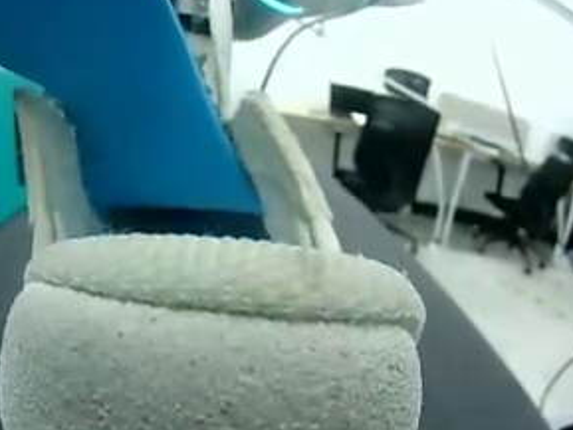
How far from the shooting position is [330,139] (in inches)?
125.34

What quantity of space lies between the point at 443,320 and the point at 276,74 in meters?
3.009

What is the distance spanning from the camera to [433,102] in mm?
3363

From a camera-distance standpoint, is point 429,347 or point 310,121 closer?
point 429,347

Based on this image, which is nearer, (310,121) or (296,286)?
(296,286)

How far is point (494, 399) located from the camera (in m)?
0.205

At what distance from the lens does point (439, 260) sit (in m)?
2.674

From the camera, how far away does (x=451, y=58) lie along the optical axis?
323.4 centimetres

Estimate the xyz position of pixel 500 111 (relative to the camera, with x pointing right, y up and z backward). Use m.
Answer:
(1.990, 1.029, -3.455)

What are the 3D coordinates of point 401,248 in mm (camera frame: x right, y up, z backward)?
(118, -30, -418)

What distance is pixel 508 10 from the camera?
3.136 metres

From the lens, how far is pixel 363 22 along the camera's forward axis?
3.040 meters

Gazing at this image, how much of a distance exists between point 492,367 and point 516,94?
3.989 meters

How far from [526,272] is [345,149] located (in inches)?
65.14

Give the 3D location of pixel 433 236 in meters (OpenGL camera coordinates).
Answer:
(1.102, -0.122, -3.015)

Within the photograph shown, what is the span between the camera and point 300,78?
310.5 cm

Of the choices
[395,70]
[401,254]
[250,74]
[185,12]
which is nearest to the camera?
[185,12]

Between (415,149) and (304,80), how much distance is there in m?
1.199

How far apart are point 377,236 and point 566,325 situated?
8.048 ft

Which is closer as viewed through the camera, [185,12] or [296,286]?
[296,286]

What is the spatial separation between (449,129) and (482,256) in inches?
44.12

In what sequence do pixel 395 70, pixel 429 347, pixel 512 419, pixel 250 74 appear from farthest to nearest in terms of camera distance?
1. pixel 250 74
2. pixel 395 70
3. pixel 429 347
4. pixel 512 419

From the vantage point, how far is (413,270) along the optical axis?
0.368 meters
